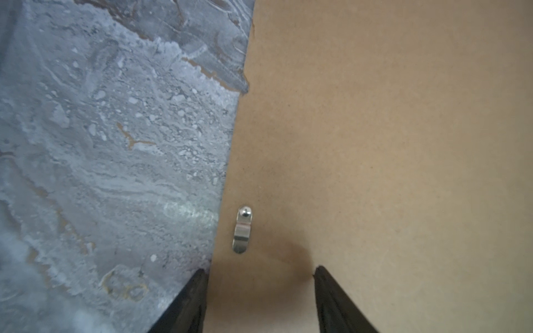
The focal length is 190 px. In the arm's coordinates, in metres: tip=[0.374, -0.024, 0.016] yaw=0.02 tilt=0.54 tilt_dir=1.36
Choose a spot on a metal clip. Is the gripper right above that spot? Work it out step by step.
Metal clip: pixel (243, 229)
Going straight down, the gripper lands at: (258, 274)
Error right in the image: about -0.008 m
Error up in the image: about 0.022 m
Image right, in the arm's axes = (cos(yaw), sin(yaw)) = (cos(0.02), sin(0.02)) = (1.000, 0.020)
Image up, in the arm's axes = (-sin(yaw), cos(yaw)) = (-0.020, 1.000)
Move = error right * image right + error up * image up = -0.008 * (1.000, 0.020) + 0.022 * (-0.020, 1.000) = (-0.008, 0.022) m
New position = tip + move = (0.374, -0.024) + (-0.008, 0.022) = (0.366, -0.002) m
Length of the move = sqrt((-0.008)^2 + 0.022^2) = 0.023 m
Lined up (within 0.02 m)? 0.023 >= 0.02, so no
